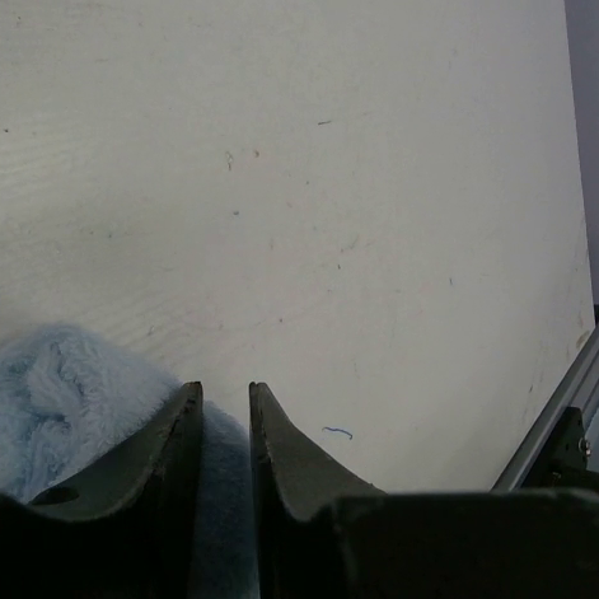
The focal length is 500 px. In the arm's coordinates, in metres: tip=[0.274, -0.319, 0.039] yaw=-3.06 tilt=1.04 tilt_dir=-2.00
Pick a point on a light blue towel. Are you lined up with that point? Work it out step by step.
Light blue towel: pixel (60, 394)
Going straight down, the gripper lands at: (170, 380)
Offset right in the picture ≈ -0.042 m
Offset up in the picture ≈ 0.000 m
Picture right, in the arm's axes = (cos(yaw), sin(yaw)) = (cos(-3.06), sin(-3.06)) = (-0.997, -0.082)
Picture up, in the arm's axes = (-sin(yaw), cos(yaw)) = (0.082, -0.997)
Move = offset right × picture right + offset up × picture up = -0.042 × (-0.997, -0.082) + 0.000 × (0.082, -0.997) = (0.042, 0.003) m
Target = tip + move = (0.274, -0.319) + (0.042, 0.003) = (0.316, -0.316) m
Length of the move = √(0.042² + 0.003²) = 0.042 m
Lined up (within 0.02 m)? 0.042 ≥ 0.02, so no
